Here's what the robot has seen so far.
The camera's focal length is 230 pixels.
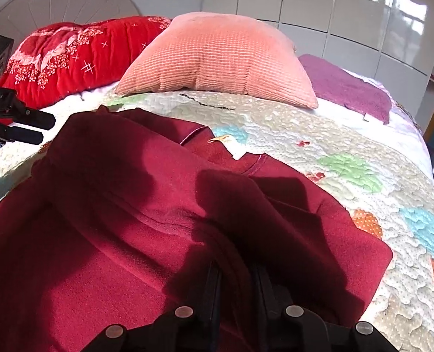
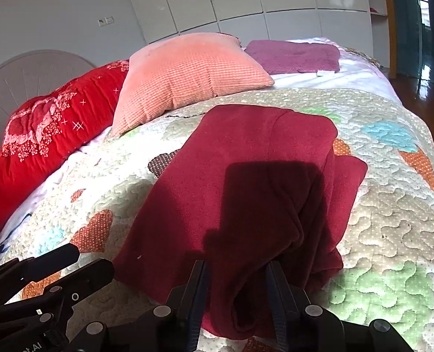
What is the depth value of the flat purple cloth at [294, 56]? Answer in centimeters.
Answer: 63.7
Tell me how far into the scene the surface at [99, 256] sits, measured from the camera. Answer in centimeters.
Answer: 25.3
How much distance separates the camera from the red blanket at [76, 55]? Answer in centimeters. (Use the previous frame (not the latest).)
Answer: 46.2
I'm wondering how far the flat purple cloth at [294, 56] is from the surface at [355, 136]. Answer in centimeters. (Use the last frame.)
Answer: 48.3
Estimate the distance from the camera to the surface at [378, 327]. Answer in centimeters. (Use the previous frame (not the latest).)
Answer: 11.0
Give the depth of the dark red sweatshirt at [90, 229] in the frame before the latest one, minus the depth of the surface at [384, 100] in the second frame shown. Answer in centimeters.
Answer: -19.6
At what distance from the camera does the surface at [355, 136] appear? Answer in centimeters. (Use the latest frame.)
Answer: 29.0
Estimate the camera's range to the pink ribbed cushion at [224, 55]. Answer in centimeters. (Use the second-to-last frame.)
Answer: 39.6
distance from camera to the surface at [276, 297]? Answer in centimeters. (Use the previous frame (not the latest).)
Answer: 7.9
